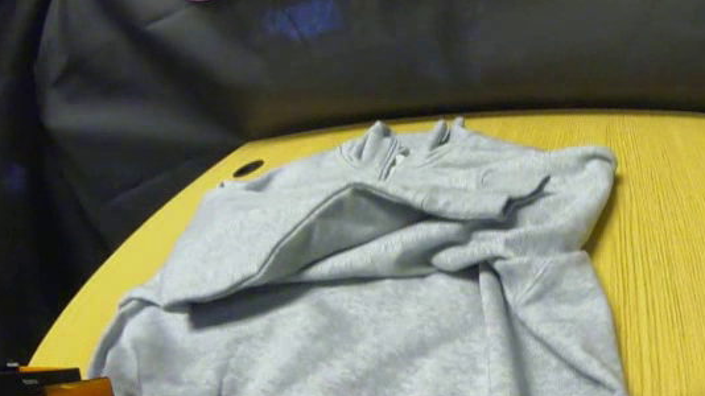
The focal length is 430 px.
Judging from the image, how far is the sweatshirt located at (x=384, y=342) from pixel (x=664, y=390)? 17.6 centimeters
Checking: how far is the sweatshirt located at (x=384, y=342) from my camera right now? 26.2 centimeters
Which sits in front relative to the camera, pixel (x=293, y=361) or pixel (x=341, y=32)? Pixel (x=293, y=361)
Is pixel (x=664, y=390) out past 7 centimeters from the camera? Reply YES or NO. YES
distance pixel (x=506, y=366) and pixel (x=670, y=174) 30.0 centimeters
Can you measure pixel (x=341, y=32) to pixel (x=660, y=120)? 49.3 centimeters
